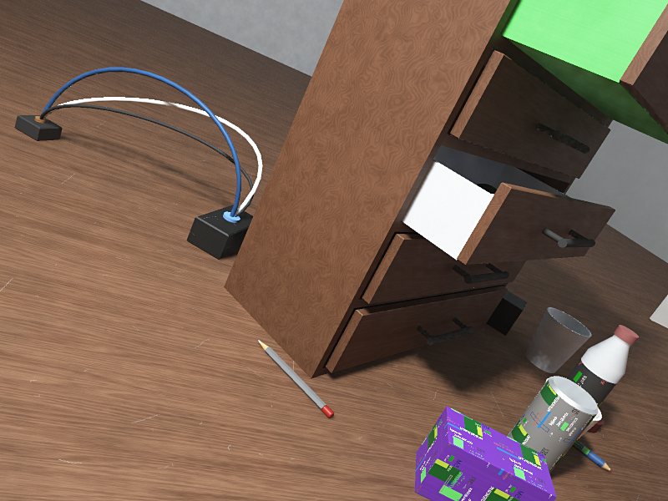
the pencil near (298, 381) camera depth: 0.638 metres.
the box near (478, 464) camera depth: 0.543 metres.
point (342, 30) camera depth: 0.628 metres.
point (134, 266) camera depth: 0.715 metres.
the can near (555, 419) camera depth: 0.647 metres.
